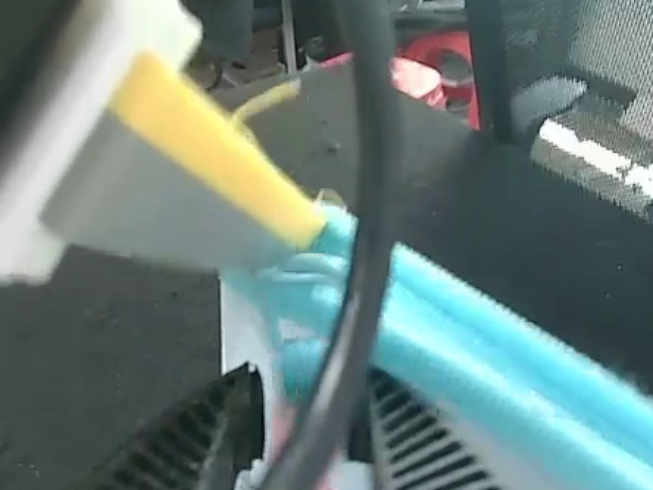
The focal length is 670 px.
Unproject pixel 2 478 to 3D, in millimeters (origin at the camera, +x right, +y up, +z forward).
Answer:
(-158, -114, 319)

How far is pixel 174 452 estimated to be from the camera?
9.9 cm

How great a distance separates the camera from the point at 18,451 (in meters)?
0.331

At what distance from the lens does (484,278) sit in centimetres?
43.9

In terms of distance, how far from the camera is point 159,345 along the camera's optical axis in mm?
390

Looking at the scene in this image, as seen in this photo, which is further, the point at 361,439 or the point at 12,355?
the point at 12,355

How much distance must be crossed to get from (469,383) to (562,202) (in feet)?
1.402

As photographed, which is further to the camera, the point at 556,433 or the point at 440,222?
the point at 440,222

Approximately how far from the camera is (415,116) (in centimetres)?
61.0

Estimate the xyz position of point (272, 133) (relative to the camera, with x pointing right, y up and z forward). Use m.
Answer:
(-0.047, 0.097, 0.582)

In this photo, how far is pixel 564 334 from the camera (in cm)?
40.1

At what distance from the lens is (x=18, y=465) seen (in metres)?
0.325

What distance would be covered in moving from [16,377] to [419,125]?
0.388 m

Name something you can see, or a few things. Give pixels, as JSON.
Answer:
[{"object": "black cable", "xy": [372, 221]}]

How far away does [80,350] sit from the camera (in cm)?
38.5

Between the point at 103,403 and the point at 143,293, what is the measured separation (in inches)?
3.43

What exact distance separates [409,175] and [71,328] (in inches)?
11.01

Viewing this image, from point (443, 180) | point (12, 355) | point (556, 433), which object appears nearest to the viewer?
point (556, 433)
